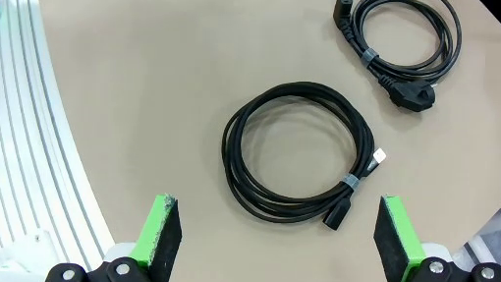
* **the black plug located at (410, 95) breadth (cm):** 2.9
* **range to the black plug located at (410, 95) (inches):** 14.5
